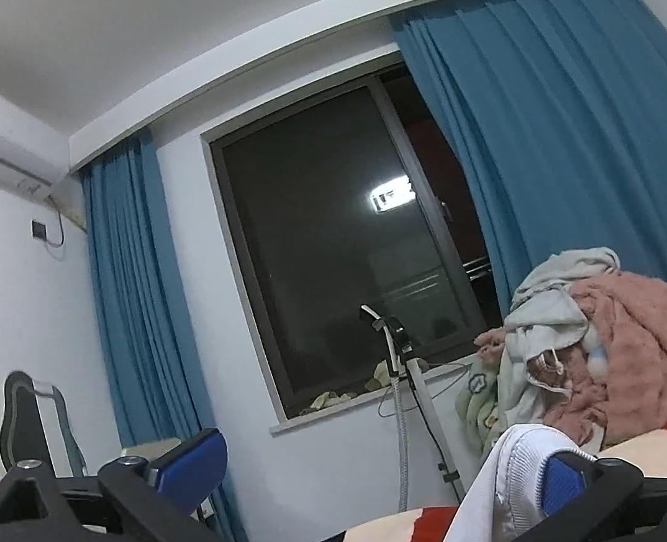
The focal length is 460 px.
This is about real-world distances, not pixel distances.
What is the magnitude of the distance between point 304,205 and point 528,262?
1011 millimetres

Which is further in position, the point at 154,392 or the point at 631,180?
the point at 154,392

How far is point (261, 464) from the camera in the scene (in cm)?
178.0

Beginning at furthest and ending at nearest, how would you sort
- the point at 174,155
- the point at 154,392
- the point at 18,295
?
the point at 174,155
the point at 154,392
the point at 18,295

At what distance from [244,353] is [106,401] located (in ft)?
2.233

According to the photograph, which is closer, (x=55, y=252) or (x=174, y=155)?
(x=55, y=252)

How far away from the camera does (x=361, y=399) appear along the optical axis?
172.5 cm

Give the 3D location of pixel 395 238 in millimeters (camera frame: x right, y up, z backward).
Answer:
(264, 142, -1961)

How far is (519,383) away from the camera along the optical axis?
46.32 inches

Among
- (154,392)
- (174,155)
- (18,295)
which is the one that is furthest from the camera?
(174,155)

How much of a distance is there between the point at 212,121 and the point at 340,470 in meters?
1.759

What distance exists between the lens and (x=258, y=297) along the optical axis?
201.5 centimetres

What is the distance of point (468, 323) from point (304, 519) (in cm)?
104.6

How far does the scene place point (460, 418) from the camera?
1.497 m

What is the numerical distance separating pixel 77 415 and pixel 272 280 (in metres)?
1.034

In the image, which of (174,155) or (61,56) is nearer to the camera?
(61,56)

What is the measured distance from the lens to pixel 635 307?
3.387ft

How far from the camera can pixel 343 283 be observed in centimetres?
197.1

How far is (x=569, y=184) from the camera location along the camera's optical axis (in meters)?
1.634

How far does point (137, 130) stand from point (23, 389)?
4.718 feet

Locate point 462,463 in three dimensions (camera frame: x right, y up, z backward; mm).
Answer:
(441, -657, -1443)

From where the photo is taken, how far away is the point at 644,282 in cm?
111.1

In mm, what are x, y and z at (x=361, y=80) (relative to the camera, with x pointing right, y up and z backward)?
(124, 948, -2153)
